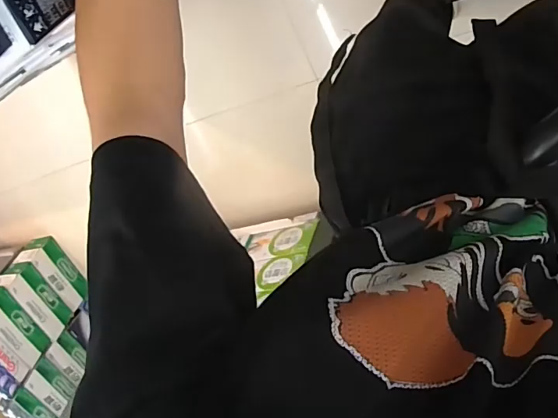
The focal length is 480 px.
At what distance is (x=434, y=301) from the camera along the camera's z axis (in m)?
0.250

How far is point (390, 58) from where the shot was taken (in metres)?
0.558

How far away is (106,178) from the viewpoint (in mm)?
277

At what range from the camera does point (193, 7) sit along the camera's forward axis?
1458 mm

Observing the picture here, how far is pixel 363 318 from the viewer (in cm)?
23.3

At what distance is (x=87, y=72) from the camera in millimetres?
294
